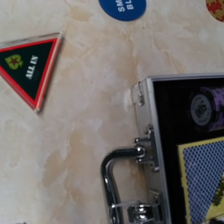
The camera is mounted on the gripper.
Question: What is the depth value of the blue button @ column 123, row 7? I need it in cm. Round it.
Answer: About 22 cm.

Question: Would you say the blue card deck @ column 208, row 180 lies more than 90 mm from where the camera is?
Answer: yes

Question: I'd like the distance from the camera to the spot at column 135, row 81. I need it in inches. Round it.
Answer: 8 in or so.

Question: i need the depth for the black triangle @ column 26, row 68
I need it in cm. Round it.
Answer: I'd estimate 18 cm.

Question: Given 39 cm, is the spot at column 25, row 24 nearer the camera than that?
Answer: yes

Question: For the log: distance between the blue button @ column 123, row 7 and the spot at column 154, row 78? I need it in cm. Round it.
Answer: Around 9 cm.

